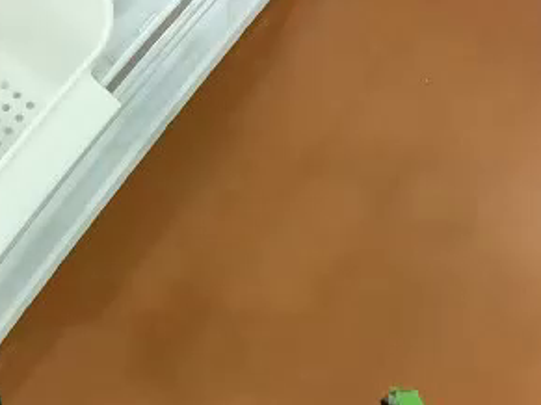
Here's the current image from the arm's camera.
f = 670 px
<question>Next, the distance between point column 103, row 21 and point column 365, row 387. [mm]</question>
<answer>It comes to 228 millimeters.</answer>
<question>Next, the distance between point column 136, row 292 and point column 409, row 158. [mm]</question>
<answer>It comes to 152 millimeters.</answer>
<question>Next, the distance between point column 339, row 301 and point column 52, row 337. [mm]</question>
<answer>It comes to 134 millimeters.</answer>
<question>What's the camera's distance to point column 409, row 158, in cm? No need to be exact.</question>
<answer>Its depth is about 34 centimeters.</answer>
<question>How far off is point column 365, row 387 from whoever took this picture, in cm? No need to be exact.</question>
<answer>The depth is 32 centimeters.</answer>
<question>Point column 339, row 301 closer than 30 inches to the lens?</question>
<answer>yes</answer>
